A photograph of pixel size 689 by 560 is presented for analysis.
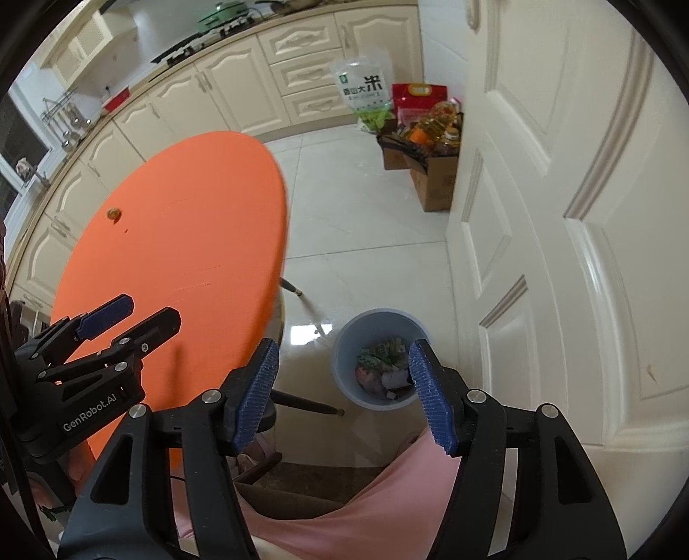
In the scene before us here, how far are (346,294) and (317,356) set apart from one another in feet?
0.835

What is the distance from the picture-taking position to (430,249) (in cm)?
101.3

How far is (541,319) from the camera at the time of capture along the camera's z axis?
0.299m

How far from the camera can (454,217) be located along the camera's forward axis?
2.672 feet

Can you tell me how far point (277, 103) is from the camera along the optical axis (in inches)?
52.59

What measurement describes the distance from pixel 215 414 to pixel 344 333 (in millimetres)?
604

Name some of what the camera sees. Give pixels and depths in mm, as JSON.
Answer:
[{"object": "blue bin", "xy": [345, 344], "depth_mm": 687}, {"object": "floor", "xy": [366, 241], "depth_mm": 1087}, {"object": "white door", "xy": [560, 215], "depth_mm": 235}]

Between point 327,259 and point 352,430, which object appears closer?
point 352,430

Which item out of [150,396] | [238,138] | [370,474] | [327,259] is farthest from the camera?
[327,259]

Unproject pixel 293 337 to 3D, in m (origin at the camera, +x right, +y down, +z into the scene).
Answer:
(-0.181, 0.217, 0.964)

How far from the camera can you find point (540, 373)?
0.290 metres

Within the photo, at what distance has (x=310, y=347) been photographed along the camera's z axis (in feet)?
3.054

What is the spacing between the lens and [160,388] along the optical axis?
191 millimetres

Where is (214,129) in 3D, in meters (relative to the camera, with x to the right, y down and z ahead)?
(-0.873, -1.019, 1.464)

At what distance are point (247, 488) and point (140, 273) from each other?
413 mm

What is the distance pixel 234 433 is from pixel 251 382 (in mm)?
23

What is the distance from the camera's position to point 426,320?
35.27 inches

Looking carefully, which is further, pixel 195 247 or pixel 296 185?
pixel 296 185
